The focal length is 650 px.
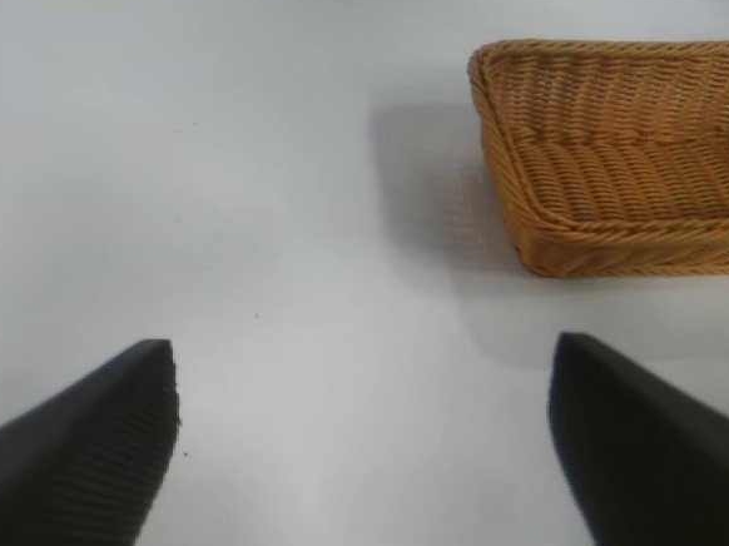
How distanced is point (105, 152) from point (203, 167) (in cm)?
7.6

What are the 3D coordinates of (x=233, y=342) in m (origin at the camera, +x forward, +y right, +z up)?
(0.407, -0.082, -0.043)

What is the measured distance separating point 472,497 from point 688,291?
225mm

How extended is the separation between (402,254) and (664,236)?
0.170 m

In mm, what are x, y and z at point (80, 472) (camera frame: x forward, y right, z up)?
(89, -38, -27)

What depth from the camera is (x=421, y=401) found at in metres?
0.394

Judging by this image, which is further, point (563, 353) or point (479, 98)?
point (479, 98)

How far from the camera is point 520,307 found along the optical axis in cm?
44.0

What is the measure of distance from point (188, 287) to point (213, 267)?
0.022 metres

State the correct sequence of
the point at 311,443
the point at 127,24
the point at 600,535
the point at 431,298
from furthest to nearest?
the point at 127,24 → the point at 431,298 → the point at 311,443 → the point at 600,535

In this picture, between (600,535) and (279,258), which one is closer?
(600,535)

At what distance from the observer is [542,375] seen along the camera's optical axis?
412 mm

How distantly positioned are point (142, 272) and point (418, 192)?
21.1cm

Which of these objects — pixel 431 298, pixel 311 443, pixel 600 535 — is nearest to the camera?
pixel 600 535

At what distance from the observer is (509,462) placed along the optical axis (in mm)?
376

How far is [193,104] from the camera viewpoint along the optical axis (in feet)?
1.777

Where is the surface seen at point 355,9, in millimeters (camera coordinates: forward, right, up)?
(649, -10, 268)

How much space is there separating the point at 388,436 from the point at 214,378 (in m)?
0.109

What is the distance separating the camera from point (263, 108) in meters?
0.547

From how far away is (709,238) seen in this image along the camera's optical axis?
37.7 cm

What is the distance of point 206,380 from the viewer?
39.1 centimetres

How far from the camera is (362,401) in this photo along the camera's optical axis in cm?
39.1

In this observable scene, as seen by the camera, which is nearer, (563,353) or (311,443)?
(563,353)
